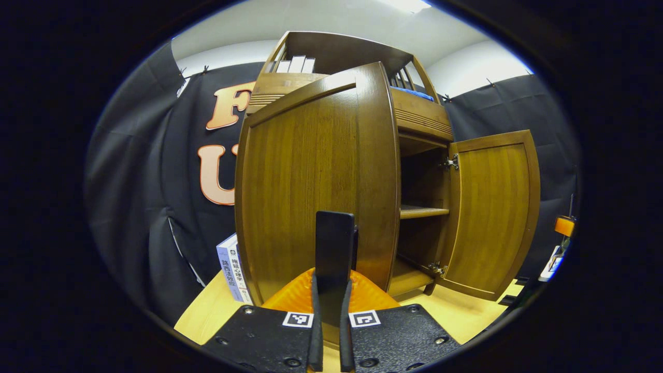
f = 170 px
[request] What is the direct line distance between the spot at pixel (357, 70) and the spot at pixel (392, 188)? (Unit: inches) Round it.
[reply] 6 in
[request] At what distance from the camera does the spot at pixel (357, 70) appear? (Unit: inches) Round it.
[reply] 6 in
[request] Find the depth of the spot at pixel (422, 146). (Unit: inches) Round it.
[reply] 17 in
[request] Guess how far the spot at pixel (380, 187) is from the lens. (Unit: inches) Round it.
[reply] 5 in
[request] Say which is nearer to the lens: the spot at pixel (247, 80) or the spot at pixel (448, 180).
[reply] The spot at pixel (448, 180)
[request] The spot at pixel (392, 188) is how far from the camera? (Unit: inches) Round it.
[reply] 5 in
